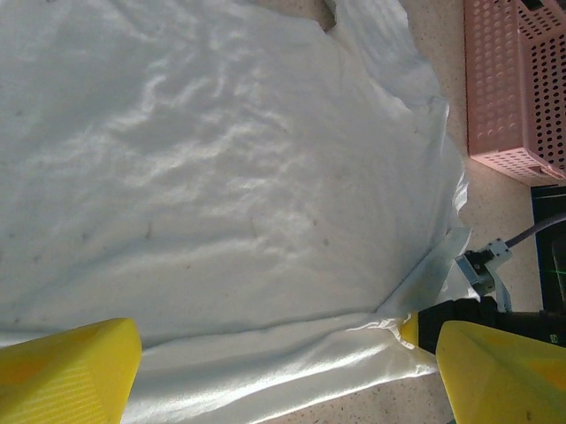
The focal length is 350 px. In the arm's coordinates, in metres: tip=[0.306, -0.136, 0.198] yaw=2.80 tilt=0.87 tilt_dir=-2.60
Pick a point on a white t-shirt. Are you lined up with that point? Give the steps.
White t-shirt: at (221, 177)
Going straight down, the gripper lands at: (130, 294)
Gap right in the image ≈ 0.066 m
Gap up in the image ≈ 0.094 m
Image right, in the arm's axes = (cos(yaw), sin(yaw)) = (cos(2.80), sin(2.80)) = (-0.942, 0.335)
Image up, in the arm's axes = (-sin(yaw), cos(yaw)) = (-0.335, -0.942)
Move = gap right * image right + gap up * image up = 0.066 * (-0.942, 0.335) + 0.094 * (-0.335, -0.942) = (-0.094, -0.066) m
Goal = tip + move = (0.306, -0.136) + (-0.094, -0.066) = (0.212, -0.202) m
Length of the move = sqrt((-0.094)^2 + (-0.066)^2) = 0.115 m
Lined up (within 0.02 m)? 0.115 >= 0.02, so no
